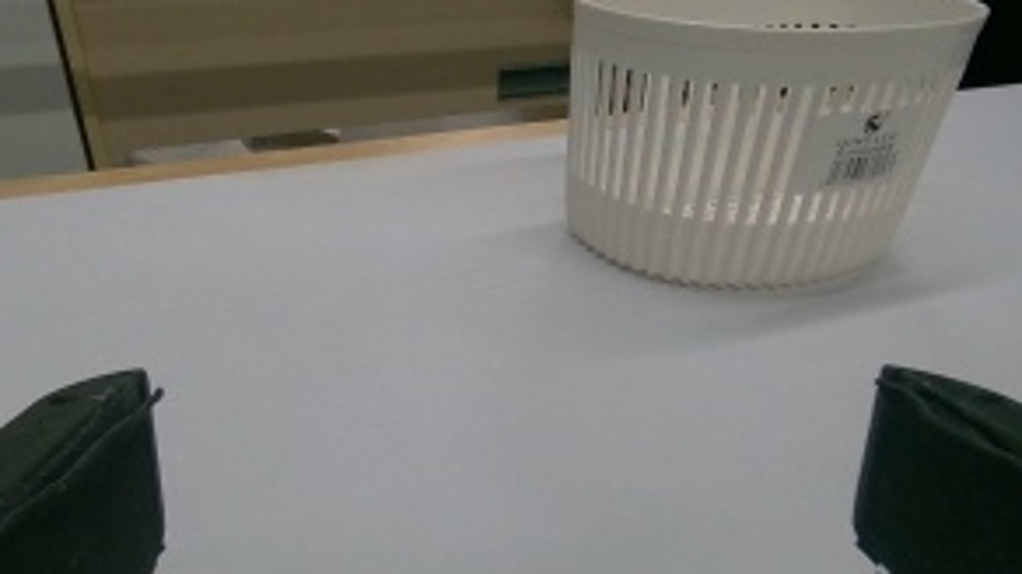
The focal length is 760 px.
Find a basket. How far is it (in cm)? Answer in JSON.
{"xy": [764, 89], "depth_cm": 25.9}
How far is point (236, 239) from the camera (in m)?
0.352
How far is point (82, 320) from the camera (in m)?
0.291
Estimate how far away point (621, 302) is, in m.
0.303
